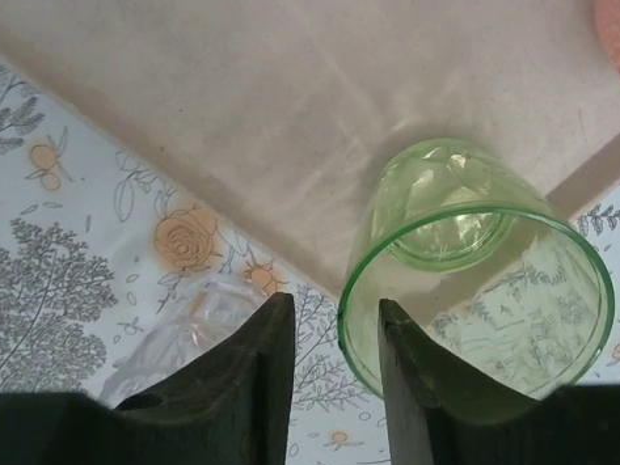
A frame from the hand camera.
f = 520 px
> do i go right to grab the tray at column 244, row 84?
no
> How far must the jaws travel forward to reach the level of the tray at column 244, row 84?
The tray at column 244, row 84: 84 millimeters.
